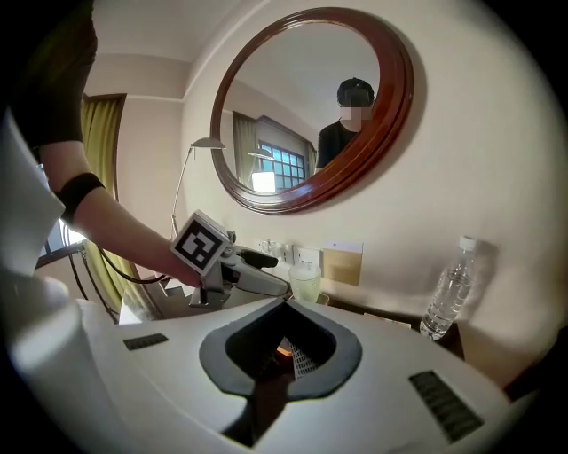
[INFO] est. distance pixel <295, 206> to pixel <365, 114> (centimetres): 26.3
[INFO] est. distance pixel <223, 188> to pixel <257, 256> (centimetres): 48.5
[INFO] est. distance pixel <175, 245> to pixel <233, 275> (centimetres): 9.5
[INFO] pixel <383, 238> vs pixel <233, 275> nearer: pixel <233, 275>
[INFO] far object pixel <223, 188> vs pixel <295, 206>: pixel <223, 188>
